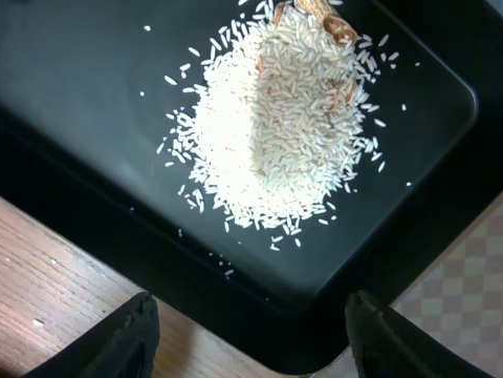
[request] Before approaching the black tray at x=43, y=66, how far must I move horizontally and vertically to be lined up, in millimetres?
[reply] left: 107 mm; up: 52 mm
[request] How far from the camera would you say the black tray at x=43, y=66 is, in millimetres?
[reply] 176 mm
